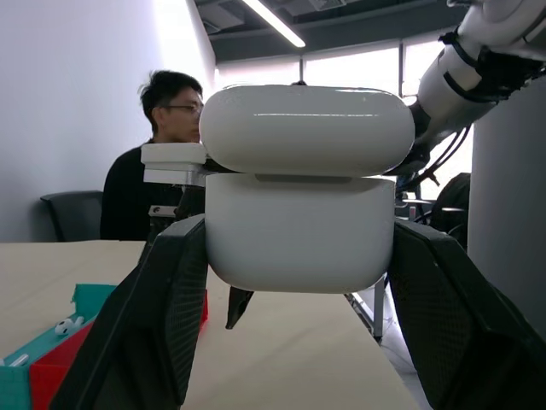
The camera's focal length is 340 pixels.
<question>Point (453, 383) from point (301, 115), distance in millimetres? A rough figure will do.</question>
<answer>approx. 61 mm</answer>
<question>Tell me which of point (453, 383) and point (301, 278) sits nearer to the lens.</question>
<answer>point (453, 383)</answer>
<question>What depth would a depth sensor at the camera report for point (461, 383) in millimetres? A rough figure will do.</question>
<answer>approx. 62 mm</answer>
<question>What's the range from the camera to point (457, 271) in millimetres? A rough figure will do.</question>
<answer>approx. 65 mm</answer>
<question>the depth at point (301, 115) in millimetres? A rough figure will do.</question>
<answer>approx. 74 mm</answer>
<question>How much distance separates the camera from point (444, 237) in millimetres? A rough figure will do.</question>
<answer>approx. 77 mm</answer>
